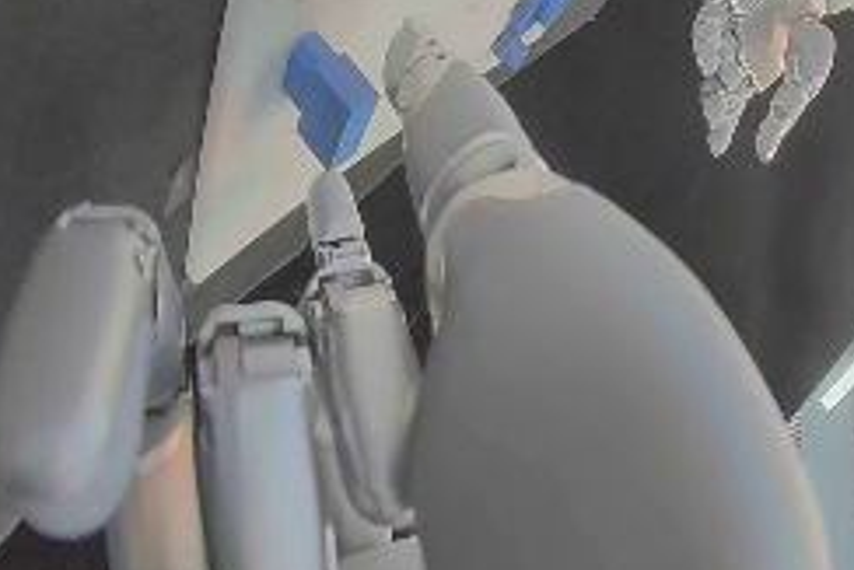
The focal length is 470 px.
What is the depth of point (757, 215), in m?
1.10
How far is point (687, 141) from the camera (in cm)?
109.5
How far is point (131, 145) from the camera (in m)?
0.09
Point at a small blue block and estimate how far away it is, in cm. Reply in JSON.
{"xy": [330, 96], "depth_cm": 11.7}
